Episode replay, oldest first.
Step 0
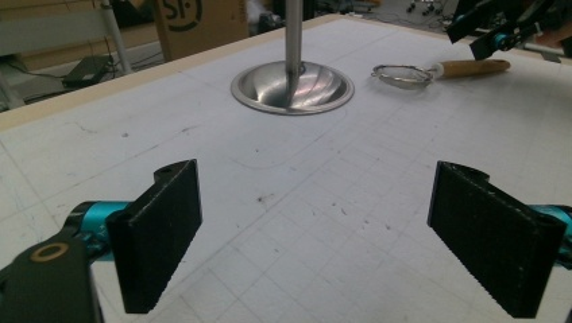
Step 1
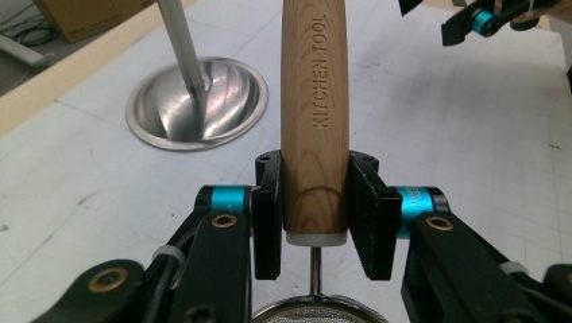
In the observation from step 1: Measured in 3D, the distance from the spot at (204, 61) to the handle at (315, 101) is 30.3 centimeters.
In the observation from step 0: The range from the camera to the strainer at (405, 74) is 38.1 centimeters.
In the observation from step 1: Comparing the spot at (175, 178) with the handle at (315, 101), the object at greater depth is the spot at (175, 178).
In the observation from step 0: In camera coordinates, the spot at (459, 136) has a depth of 28.3 centimeters.
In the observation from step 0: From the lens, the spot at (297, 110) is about 30.6 centimeters away.
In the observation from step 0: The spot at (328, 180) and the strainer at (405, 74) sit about 23.3 centimeters from each other.
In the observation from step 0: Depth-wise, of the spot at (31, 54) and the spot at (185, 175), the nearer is the spot at (185, 175).
